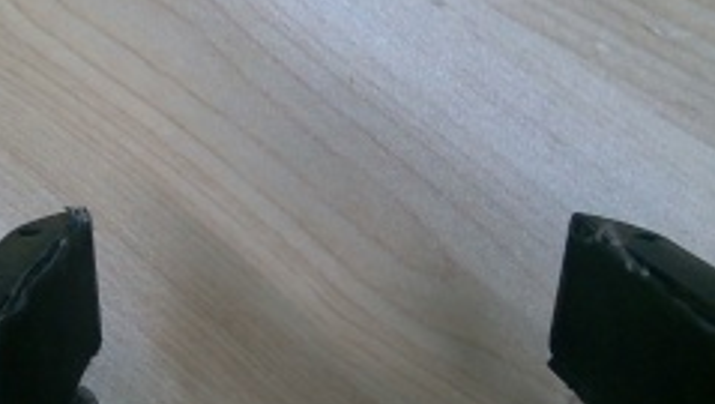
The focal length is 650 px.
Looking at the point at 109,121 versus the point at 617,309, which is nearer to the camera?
the point at 617,309

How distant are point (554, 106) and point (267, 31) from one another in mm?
57

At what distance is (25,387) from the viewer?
0.067 meters

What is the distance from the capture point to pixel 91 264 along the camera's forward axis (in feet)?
0.295

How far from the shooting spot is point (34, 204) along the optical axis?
0.120 m

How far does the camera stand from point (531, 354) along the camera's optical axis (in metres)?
0.122

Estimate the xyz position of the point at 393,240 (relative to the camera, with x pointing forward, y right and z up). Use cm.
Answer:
(12.4, 0.6, -0.7)

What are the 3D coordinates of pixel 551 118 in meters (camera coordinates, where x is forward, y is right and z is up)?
(0.130, 0.036, 0.016)

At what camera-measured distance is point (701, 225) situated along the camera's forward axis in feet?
0.423

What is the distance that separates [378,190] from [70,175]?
0.196 feet

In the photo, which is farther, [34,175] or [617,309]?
[34,175]

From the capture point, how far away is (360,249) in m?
0.123

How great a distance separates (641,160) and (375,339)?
61 mm

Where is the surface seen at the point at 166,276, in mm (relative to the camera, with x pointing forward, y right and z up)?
(119, -36, -14)

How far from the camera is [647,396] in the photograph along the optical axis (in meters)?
0.080

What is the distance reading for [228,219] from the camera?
4.81 inches

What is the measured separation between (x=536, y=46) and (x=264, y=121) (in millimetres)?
55

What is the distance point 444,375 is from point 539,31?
0.226 ft

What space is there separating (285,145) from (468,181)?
0.116 feet

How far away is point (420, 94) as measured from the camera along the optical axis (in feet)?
0.425
